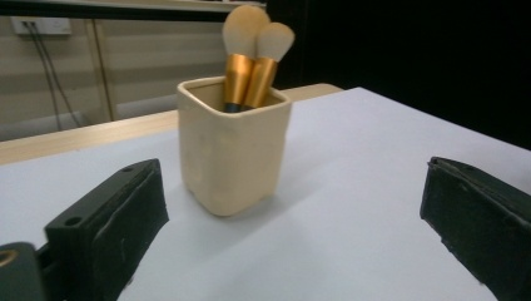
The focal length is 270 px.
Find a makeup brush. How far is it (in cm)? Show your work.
Location: (276, 40)
Edges: (244, 100), (283, 24)
Span in pixels = √((283 − 244)² + (100 − 24)²) = 85 px
Actual span ≈ 7.6 cm
Distance from the camera = focal length × actual span / span in pixels = 270 × 7.6 / 85 = 24.1 cm
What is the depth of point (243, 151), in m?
0.22
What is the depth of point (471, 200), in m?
0.07
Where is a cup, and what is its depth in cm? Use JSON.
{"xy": [231, 142], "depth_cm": 20.8}
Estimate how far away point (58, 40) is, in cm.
107.7
